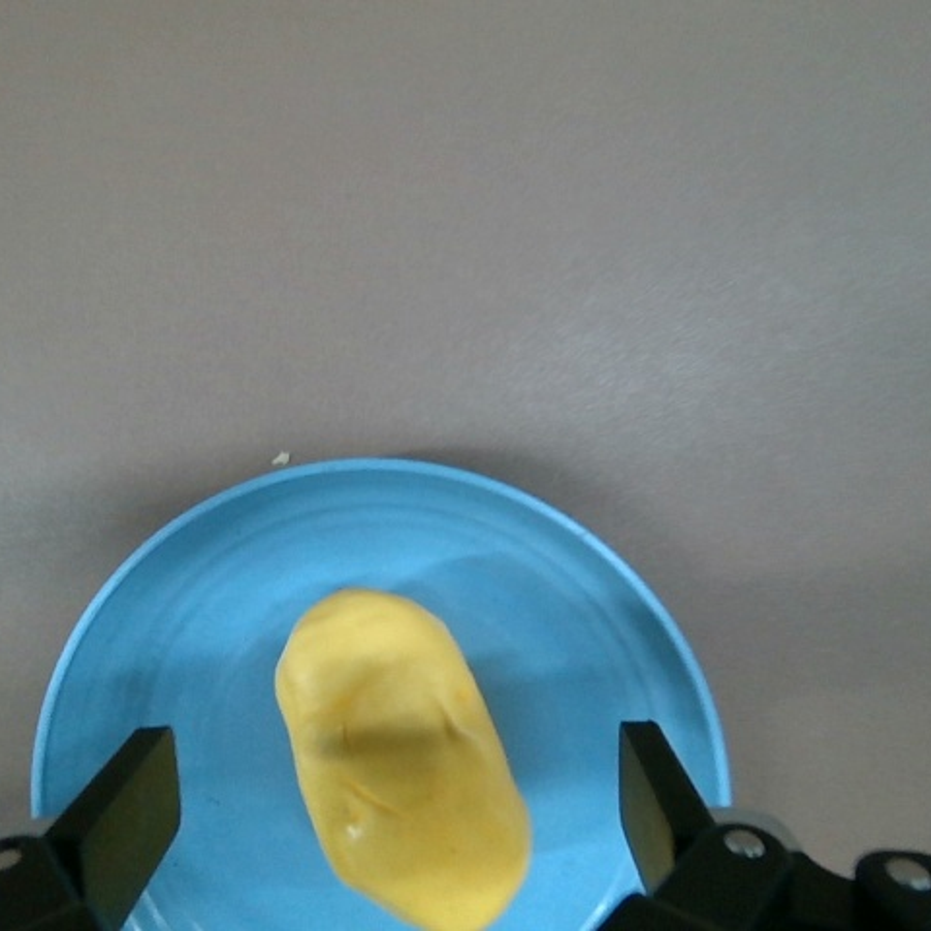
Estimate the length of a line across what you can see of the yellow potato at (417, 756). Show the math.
Real size: about 5.1 cm
Edges: (305, 801), (493, 727)
Apparent size = sqrt((493 - 305)^2 + (801 - 727)^2) = 202 px
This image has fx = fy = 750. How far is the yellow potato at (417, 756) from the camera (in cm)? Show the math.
Distance from the camera = focal length * real size / apparent size = 750 * 5.1 / 202 = 18.9 cm
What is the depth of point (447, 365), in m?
0.228
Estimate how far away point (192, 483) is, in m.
0.233
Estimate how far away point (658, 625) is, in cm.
20.9
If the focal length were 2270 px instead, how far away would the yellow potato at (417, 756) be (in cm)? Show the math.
Distance from the camera = focal length * real size / apparent size = 2270 * 5.1 / 202 = 57.3 cm
